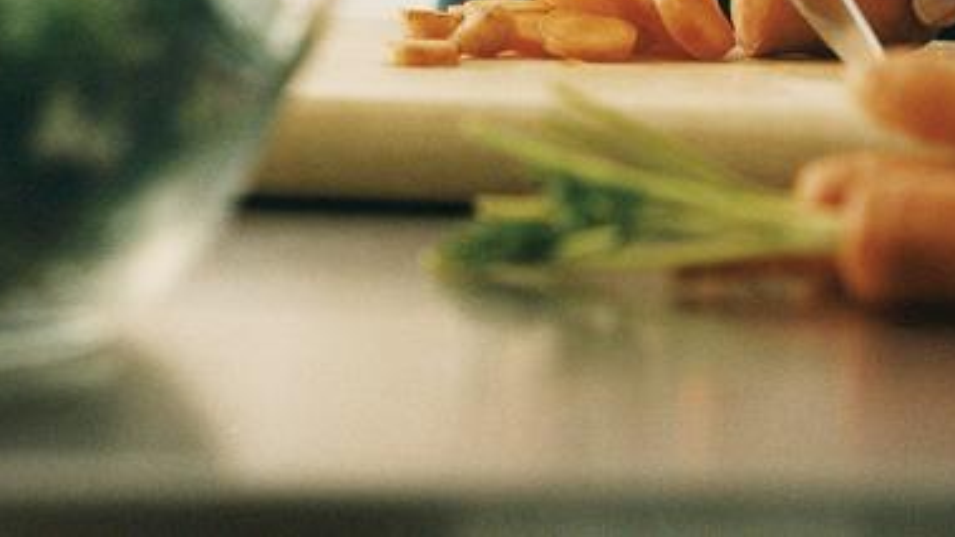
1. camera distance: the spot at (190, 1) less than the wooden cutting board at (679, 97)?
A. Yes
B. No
A. Yes
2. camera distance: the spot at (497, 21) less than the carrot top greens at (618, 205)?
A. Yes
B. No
B. No
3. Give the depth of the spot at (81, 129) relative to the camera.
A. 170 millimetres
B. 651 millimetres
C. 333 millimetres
B. 651 millimetres
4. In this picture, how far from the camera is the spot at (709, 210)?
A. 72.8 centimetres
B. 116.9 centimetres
A. 72.8 centimetres
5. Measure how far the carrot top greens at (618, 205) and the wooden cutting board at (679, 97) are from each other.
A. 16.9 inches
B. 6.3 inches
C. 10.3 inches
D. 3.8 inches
C. 10.3 inches
